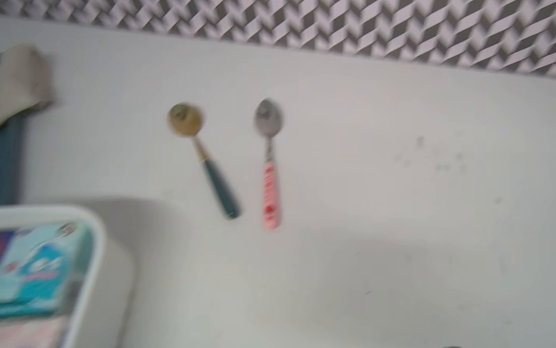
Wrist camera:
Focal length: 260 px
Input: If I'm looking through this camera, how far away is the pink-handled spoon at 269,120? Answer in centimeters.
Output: I'd estimate 36.1 centimeters.
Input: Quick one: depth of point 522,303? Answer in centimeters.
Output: Somewhere near 20.9 centimeters.
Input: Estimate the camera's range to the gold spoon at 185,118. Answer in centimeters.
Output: I'd say 37.5 centimeters.
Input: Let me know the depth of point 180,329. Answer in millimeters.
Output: It's roughly 235 millimeters from the lens.
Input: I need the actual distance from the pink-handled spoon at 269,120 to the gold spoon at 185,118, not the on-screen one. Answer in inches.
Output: Approximately 4.4 inches.
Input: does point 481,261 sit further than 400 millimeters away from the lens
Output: No
